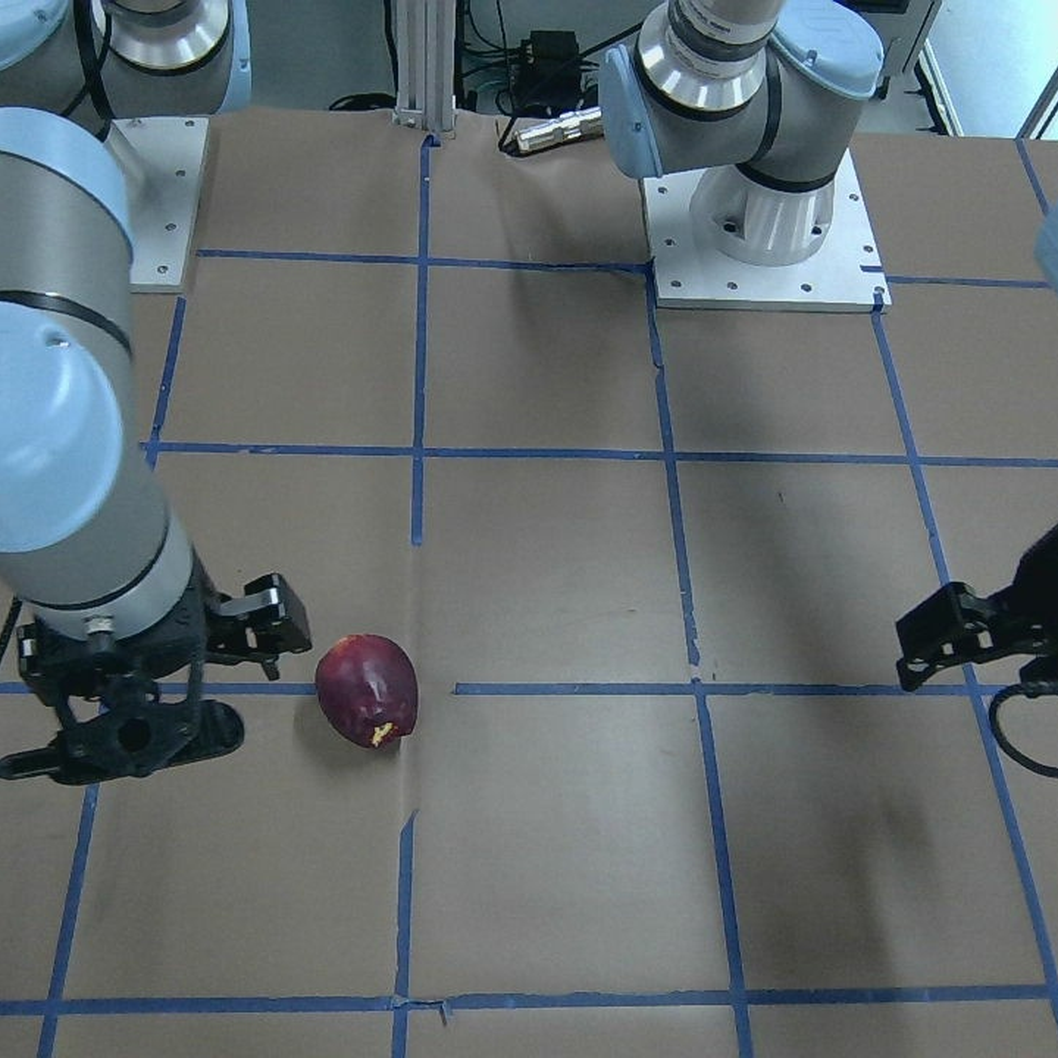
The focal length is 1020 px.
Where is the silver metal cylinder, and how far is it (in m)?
(565, 127), 1.173 m
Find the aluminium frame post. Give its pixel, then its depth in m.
(425, 83), 1.145 m
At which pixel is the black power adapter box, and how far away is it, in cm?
(548, 68), 224.2 cm
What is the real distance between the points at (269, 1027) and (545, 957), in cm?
20.2
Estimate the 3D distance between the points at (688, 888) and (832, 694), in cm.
21.2
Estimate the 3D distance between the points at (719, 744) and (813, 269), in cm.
54.7
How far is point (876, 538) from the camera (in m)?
0.945
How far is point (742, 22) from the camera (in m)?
0.801
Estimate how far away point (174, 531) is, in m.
0.453
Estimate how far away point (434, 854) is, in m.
0.788
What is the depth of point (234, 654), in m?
0.568
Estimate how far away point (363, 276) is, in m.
1.080
